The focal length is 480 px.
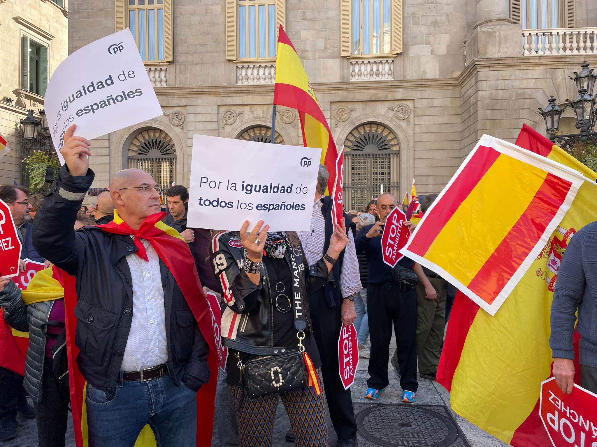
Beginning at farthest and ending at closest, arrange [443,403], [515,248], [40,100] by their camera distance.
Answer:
[40,100]
[443,403]
[515,248]

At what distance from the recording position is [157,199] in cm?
267

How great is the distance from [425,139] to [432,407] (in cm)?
1290

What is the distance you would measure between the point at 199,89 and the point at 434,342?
13.6 m

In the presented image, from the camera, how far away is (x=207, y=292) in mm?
3850

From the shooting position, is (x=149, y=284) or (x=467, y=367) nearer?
(x=149, y=284)

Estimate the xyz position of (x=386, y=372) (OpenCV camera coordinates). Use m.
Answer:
(0.89, 1.51, 4.88)

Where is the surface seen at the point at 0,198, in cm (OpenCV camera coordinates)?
(-272, -23, 441)

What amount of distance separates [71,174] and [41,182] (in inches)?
660

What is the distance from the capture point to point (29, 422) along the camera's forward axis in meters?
4.43

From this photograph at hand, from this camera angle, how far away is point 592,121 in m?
9.55

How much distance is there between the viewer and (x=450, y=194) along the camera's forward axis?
316 centimetres

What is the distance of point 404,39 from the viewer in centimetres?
1614

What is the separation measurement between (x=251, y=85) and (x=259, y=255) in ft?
48.9

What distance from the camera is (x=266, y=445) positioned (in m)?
2.65

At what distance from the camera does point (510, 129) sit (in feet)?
47.2

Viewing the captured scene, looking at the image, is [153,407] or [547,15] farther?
[547,15]

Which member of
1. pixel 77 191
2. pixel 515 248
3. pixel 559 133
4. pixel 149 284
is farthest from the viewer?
pixel 559 133

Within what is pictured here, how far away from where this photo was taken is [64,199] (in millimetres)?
2096

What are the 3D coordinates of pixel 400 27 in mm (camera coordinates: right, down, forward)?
(3404, -6513, 16031)

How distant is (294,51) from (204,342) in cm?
265

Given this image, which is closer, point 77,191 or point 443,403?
point 77,191

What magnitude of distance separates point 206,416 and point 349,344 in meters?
1.26
